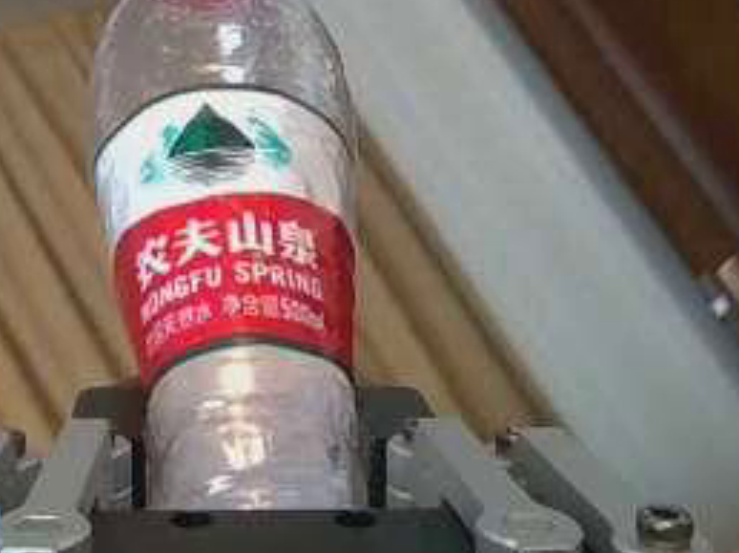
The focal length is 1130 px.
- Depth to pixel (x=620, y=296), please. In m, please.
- ~2.34 metres
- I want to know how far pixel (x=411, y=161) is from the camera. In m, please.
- ~2.58 metres
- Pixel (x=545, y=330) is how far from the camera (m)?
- ~2.50 metres
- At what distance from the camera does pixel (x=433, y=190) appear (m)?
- ~2.56 metres
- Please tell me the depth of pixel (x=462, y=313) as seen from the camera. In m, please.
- ~3.07 metres
